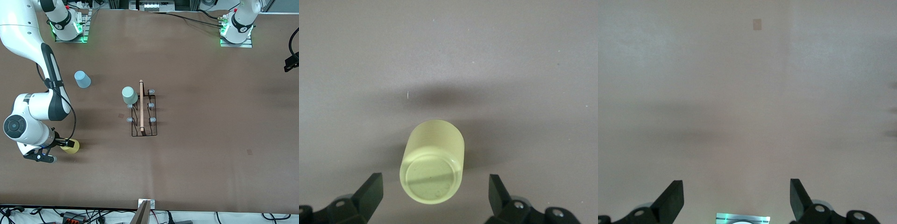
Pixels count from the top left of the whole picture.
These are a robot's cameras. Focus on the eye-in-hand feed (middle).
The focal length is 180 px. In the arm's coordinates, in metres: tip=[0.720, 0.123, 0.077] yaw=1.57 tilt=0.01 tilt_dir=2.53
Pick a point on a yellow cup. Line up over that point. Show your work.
Yellow cup: pixel (432, 168)
Going straight down, the gripper lands at: (437, 178)
Offset right in the picture: about -0.004 m
Offset up in the picture: about 0.013 m
Picture right, in the arm's axes = (cos(yaw), sin(yaw)) = (cos(1.57), sin(1.57)) = (0.001, 1.000)
Picture up, in the arm's axes = (-sin(yaw), cos(yaw)) = (-1.000, 0.001)
Move = offset right * picture right + offset up * picture up = -0.004 * (0.001, 1.000) + 0.013 * (-1.000, 0.001) = (-0.013, -0.004) m
Goal = tip + move = (0.720, 0.123) + (-0.013, -0.004) = (0.707, 0.119) m
Distance to move = sqrt((-0.013)^2 + (-0.004)^2) = 0.014 m
Already lined up (within 0.02 m)? 0.014 < 0.02, so yes
